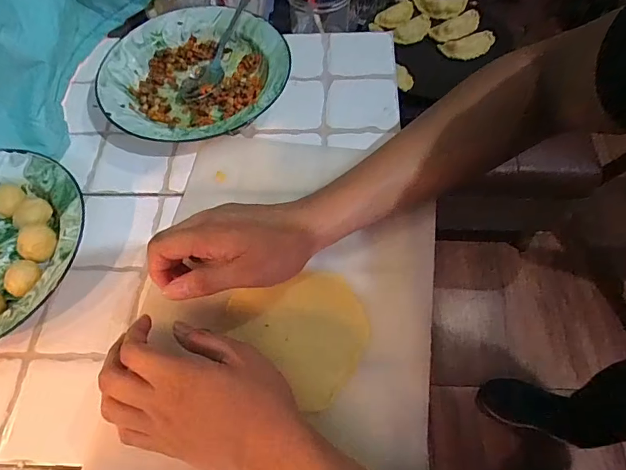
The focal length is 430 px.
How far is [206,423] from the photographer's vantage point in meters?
0.288

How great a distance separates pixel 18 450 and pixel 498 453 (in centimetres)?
114.8

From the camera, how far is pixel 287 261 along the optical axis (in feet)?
1.155

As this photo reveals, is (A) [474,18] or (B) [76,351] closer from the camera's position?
(B) [76,351]

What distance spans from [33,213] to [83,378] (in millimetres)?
171

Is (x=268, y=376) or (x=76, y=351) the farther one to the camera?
(x=76, y=351)

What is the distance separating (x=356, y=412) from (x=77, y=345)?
0.245 metres

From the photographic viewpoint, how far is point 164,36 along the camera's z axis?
1.747ft

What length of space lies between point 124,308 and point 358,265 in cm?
21.6

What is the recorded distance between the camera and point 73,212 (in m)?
0.411

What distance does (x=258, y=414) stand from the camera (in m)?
0.291

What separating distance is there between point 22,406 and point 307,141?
13.91 inches

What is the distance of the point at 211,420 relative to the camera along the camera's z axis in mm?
288

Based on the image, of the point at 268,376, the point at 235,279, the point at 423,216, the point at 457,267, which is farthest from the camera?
the point at 457,267

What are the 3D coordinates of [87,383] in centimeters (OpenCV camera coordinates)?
(-18.7, 12.3, 36.0)

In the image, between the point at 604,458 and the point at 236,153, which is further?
the point at 604,458

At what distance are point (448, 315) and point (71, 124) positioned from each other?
1134mm

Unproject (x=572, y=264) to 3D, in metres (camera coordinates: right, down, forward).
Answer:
(0.830, 0.094, 1.392)

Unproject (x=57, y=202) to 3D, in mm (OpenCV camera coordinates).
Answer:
(-250, -32, 426)

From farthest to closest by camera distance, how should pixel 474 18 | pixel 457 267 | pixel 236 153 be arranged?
1. pixel 457 267
2. pixel 474 18
3. pixel 236 153

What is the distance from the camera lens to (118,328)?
0.383 metres

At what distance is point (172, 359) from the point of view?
0.303m

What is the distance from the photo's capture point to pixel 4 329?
14.00 inches
